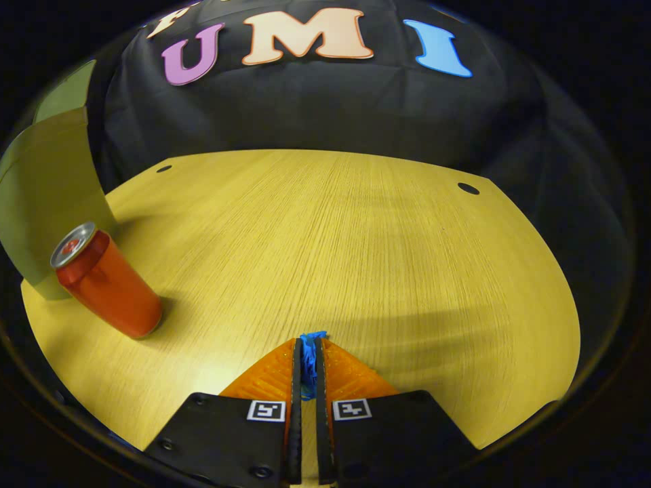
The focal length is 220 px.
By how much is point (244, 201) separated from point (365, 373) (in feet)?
0.987

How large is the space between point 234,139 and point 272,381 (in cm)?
73.0

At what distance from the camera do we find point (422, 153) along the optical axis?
530 mm

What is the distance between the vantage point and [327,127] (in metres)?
0.534

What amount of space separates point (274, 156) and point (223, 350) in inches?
20.16

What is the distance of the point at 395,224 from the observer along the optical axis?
272 millimetres

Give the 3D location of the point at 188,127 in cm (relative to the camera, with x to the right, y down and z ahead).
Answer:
(-45.4, -48.4, 56.2)

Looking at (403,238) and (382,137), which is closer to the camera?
(403,238)

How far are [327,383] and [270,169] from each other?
17.31 inches

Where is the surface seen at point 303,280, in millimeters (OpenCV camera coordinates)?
(-19, 37, 193)

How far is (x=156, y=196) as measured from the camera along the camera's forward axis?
0.358 m

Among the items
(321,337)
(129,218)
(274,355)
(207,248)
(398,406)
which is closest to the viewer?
(398,406)

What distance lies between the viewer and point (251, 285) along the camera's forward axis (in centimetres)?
18.5

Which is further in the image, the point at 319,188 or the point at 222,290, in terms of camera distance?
the point at 319,188

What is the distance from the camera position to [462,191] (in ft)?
1.296

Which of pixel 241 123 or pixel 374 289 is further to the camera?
pixel 241 123

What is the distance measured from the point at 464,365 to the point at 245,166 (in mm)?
540

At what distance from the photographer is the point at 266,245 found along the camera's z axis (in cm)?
23.0

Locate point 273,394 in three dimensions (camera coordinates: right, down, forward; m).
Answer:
(-0.021, 0.072, 0.072)

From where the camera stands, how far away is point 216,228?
25.7 centimetres

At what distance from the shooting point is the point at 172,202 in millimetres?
324

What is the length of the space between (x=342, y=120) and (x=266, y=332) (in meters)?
0.586

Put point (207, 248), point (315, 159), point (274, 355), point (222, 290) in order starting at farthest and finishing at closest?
point (315, 159)
point (207, 248)
point (222, 290)
point (274, 355)
